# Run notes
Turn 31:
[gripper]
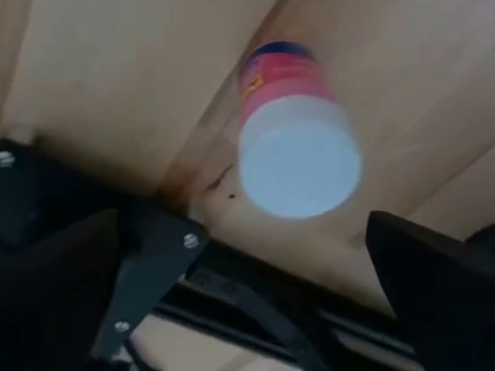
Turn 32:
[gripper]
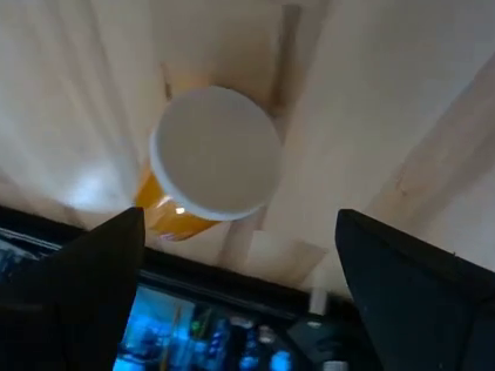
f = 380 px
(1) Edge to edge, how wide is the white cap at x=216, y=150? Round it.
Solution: 0.04 meters.
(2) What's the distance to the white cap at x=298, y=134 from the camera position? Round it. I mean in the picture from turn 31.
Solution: 0.11 meters.
